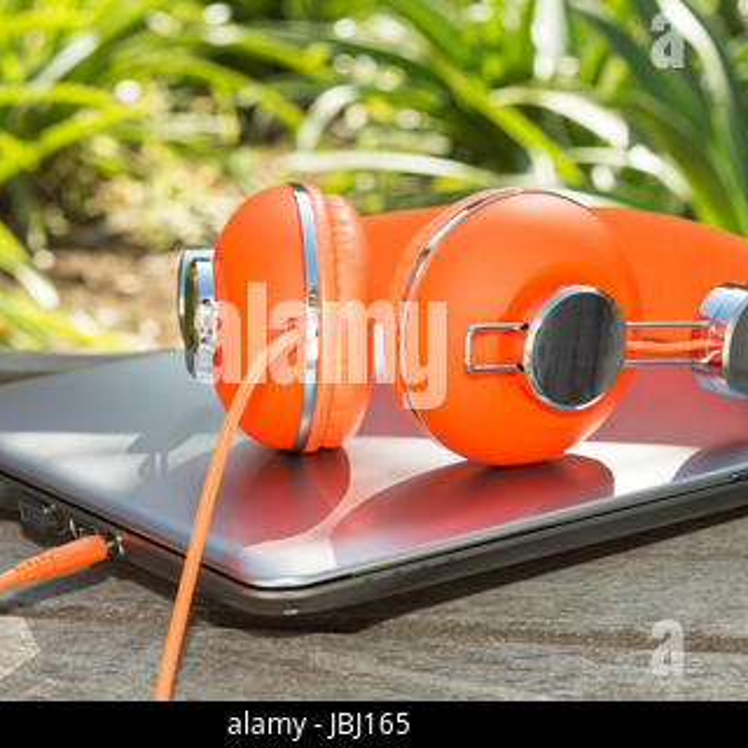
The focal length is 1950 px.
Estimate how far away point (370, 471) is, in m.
0.53
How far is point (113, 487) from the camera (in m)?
0.53
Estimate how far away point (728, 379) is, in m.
0.56
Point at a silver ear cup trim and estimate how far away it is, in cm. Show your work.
Position in the image: (309, 314)
Endpoints: (302, 185), (305, 447)
Span in pixels = √((305 − 302)² + (447 − 185)²) = 262 px
Actual span ≈ 7.0 cm
Depth = focal length × actual span / span in pixels = 1950 × 7.0 / 262 = 52.1 cm
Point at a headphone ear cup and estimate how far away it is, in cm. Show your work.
Position in the image: (251, 307)
Endpoints: (258, 192), (262, 442)
Span in pixels = √((262 − 258)² + (442 − 192)²) = 250 px
Actual span ≈ 6.9 cm
Depth = focal length × actual span / span in pixels = 1950 × 6.9 / 250 = 53.8 cm
